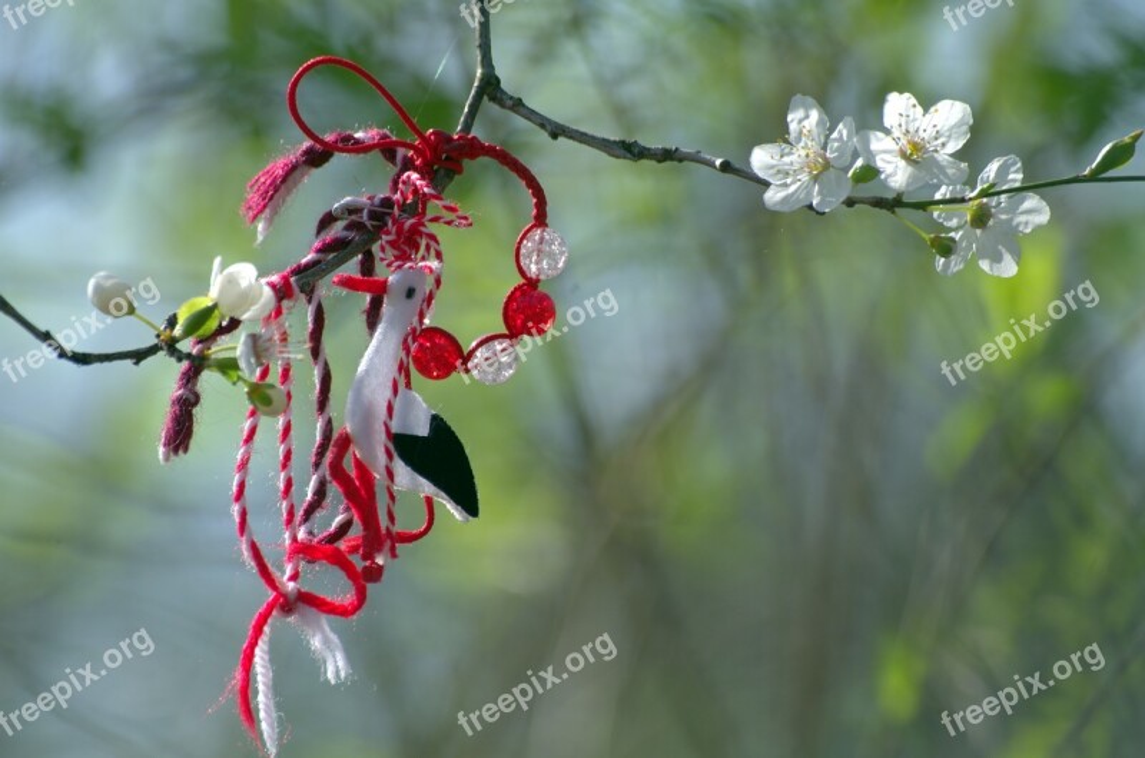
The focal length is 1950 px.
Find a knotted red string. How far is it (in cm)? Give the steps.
Pixel: (289, 605)
Edges: (239, 717), (337, 548)
Apparent span = √((337 − 239)² + (717 − 548)²) = 195 px
Real span ≈ 3.8 cm
Distance = focal length × real span / apparent span = 1950 × 3.8 / 195 = 38.0 cm
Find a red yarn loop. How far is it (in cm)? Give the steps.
Pixel: (377, 87)
Edges: (291, 80), (430, 156)
Apparent span = √((430 − 291)² + (156 − 80)²) = 158 px
Real span ≈ 3.2 cm
Distance = focal length × real span / apparent span = 1950 × 3.2 / 158 = 39.5 cm
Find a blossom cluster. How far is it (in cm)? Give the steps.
Pixel: (906, 172)
Edges: (757, 146), (1046, 220)
Apparent span = √((1046 − 757)² + (220 − 146)²) = 298 px
Real span ≈ 6.1 cm
Distance = focal length × real span / apparent span = 1950 × 6.1 / 298 = 39.9 cm
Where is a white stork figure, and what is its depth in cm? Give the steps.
Pixel: (411, 415)
Edges: (348, 278), (457, 518)
Apparent span = √((457 − 348)² + (518 − 278)²) = 264 px
Real span ≈ 5.2 cm
Distance = focal length × real span / apparent span = 1950 × 5.2 / 264 = 38.4 cm
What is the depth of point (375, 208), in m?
0.390
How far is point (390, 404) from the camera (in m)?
0.382
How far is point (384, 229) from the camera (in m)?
0.389
